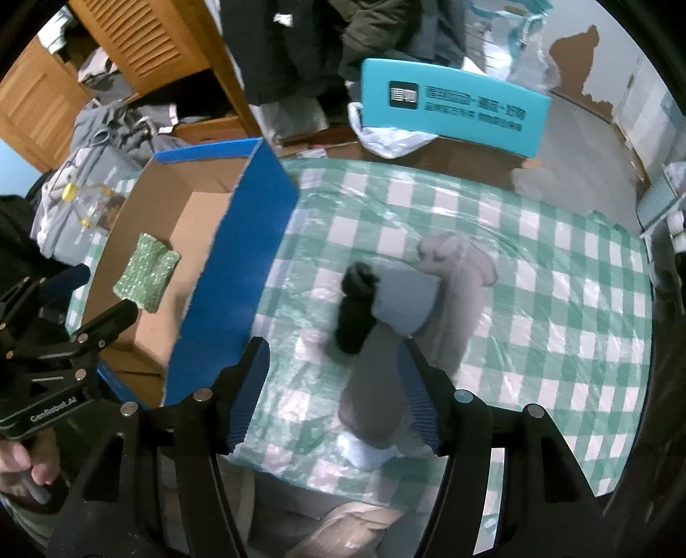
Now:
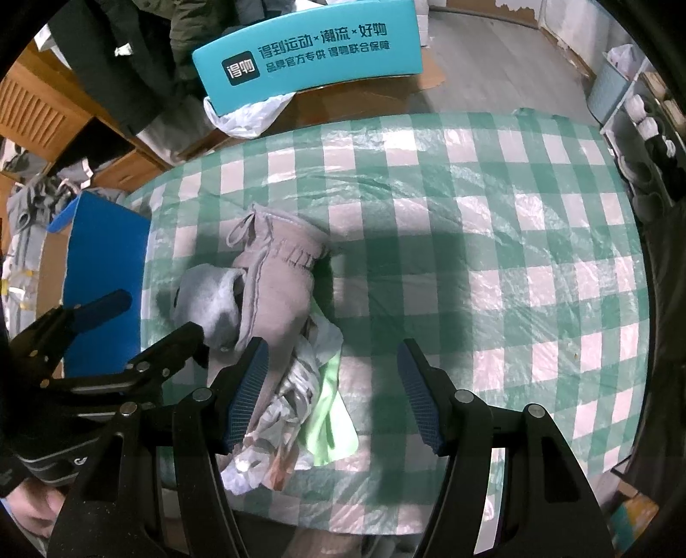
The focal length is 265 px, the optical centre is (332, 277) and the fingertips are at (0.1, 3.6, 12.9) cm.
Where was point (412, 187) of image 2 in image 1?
[530, 254]
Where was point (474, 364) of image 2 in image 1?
[541, 387]
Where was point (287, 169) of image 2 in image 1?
[450, 208]
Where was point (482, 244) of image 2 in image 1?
[561, 307]
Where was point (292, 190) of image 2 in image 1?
[451, 225]
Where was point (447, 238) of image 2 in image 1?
[542, 297]
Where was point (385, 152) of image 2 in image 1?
[519, 223]
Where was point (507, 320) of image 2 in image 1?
[564, 362]
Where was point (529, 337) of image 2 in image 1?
[574, 378]
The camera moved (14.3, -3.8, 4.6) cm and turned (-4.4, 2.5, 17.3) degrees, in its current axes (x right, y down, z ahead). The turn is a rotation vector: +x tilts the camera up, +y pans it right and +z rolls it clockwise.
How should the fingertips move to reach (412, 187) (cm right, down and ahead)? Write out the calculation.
Same point in image 1: (530, 254)
Lens distortion: too large to triangulate
Depth: about 22.3 cm
Right of the camera: about 7.3 cm
Down from the camera: about -8.2 cm
From the fingertips = (right, down, depth) - fingertips = (7.3, -8.2, 22.3) - (0.1, 3.6, 12.9) = (7.2, -11.8, 9.4) cm
Between the fingers? no
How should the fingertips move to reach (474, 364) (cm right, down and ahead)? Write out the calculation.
Same point in image 1: (541, 387)
Lens distortion: too large to triangulate
Depth: about 19.1 cm
Right of the camera: about 12.0 cm
Down from the camera: about 7.3 cm
From the fingertips = (right, down, depth) - fingertips = (12.0, 7.3, 19.1) - (0.1, 3.6, 12.9) = (11.9, 3.7, 6.2) cm
Between the fingers? no
